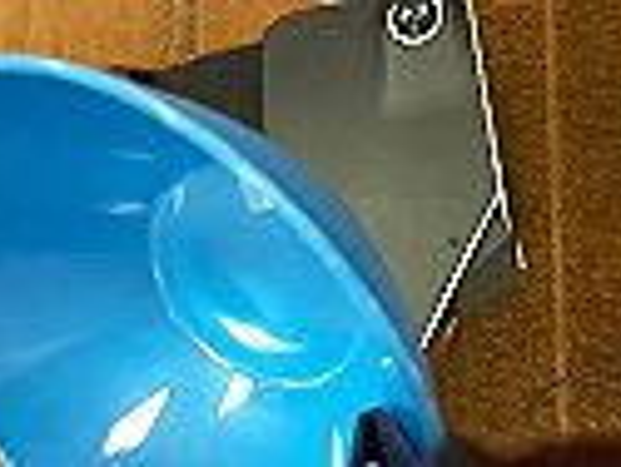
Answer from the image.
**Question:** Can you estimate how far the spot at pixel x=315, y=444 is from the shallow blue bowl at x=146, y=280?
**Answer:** 3.8 inches

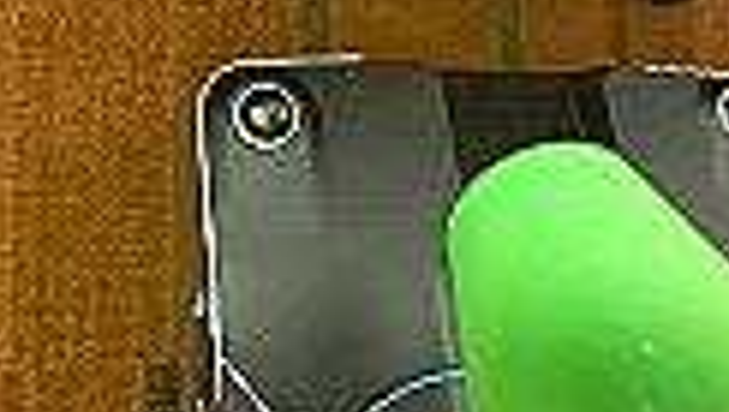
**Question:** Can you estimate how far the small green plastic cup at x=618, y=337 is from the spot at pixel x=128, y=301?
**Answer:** 26.6 inches

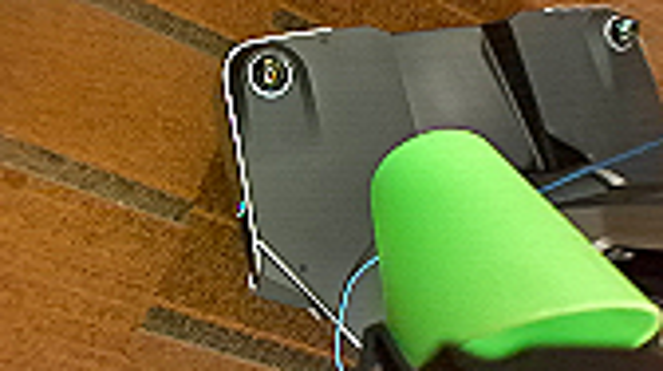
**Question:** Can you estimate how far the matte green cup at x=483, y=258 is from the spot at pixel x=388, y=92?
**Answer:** 15.1 inches

